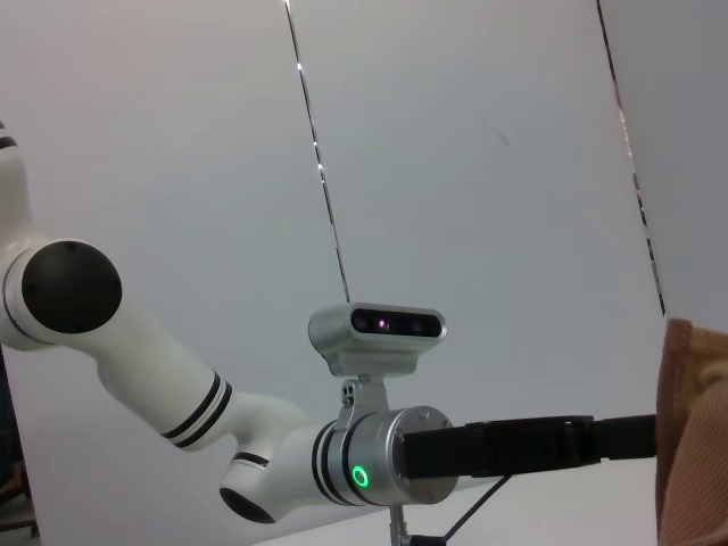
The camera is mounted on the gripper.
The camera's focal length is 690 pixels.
From where the picture was taken, the spot at pixel x=520, y=122 is about 0.903 meters away.
Taking depth into account, the spot at pixel x=84, y=150 and the spot at pixel x=107, y=248 are 0.116 meters apart.
The camera depth at the spot at pixel x=107, y=248 is 0.809 meters.
The straight-line distance between the spot at pixel x=137, y=439 and the spot at pixel x=520, y=122 is 0.620 meters.
The photo places the spot at pixel x=25, y=433 at a depth of 0.802 meters.
Comparing the spot at pixel x=137, y=439 with the spot at pixel x=365, y=457, the object at greater depth is the spot at pixel x=137, y=439.
The spot at pixel x=84, y=150 sits 0.805 meters from the camera.
